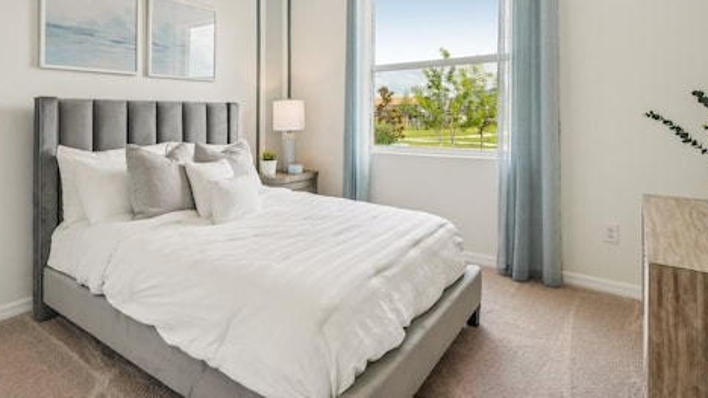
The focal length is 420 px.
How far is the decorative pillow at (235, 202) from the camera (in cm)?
230.1
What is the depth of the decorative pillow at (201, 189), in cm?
236.1
